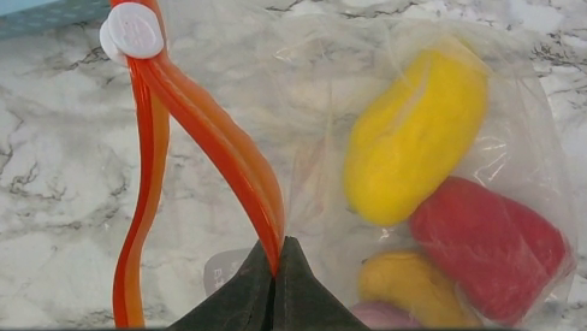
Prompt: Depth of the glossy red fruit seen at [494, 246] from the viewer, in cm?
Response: 27.0

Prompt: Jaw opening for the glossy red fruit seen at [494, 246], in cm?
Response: 8.2

